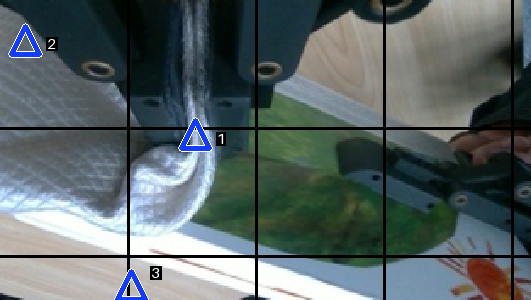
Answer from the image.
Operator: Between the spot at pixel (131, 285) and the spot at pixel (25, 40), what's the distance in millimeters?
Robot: 448
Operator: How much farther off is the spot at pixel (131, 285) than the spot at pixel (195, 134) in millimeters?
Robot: 388
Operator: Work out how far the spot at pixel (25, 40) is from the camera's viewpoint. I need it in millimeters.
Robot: 96
